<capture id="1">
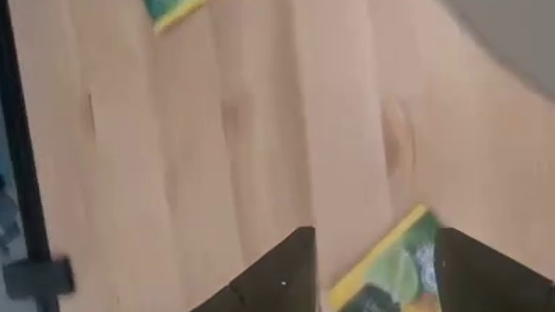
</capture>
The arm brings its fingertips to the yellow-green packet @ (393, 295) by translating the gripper 1.8 cm right, 9.0 cm down and 10.4 cm forward.
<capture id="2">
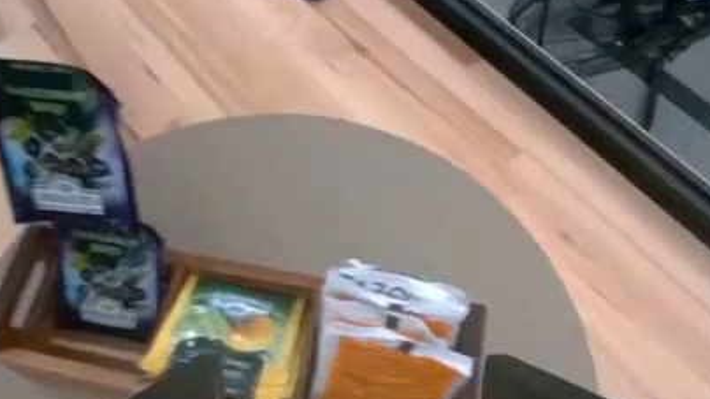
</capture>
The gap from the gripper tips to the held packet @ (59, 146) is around 19.2 cm.
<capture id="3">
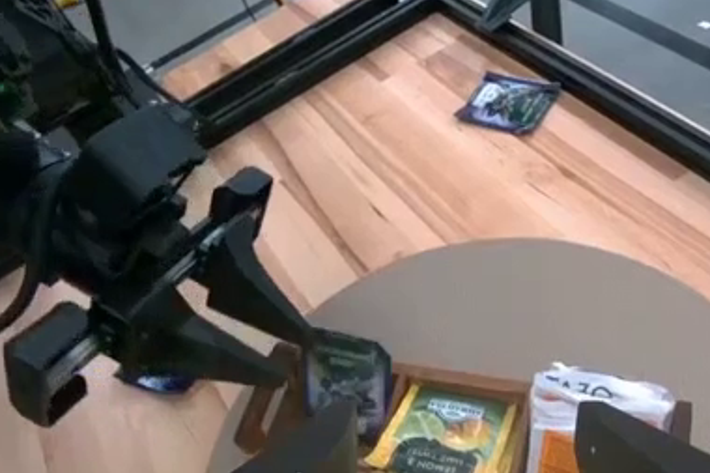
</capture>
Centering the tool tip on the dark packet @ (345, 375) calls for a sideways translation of 5.2 cm left.
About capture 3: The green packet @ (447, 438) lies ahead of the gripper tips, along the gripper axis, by 18.6 cm.
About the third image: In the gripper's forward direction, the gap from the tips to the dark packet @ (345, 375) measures 21.7 cm.
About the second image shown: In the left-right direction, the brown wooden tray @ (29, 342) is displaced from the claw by 15.9 cm left.
